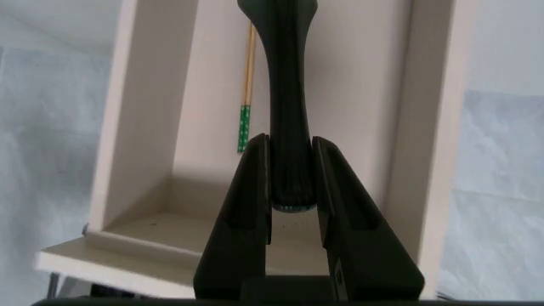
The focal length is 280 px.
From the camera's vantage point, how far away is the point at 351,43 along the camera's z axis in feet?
1.384

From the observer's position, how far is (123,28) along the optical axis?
30.5cm

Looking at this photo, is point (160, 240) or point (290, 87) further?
point (160, 240)

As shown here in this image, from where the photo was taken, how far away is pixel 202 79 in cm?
44.0

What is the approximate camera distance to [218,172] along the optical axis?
0.430 metres

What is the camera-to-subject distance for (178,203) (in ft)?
1.416

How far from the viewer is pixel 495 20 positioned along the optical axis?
396mm

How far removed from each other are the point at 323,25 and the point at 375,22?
0.254 feet

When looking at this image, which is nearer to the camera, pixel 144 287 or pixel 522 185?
pixel 144 287

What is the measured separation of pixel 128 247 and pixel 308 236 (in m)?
0.226

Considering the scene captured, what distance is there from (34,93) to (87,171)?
1.091ft

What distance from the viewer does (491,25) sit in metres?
0.411

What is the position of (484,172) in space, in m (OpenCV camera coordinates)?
(0.563, 0.055, 0.726)

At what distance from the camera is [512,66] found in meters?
0.539

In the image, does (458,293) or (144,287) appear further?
(458,293)

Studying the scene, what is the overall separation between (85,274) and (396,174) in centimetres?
36.7

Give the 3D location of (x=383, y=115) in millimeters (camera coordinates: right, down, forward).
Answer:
(167, -53, 410)

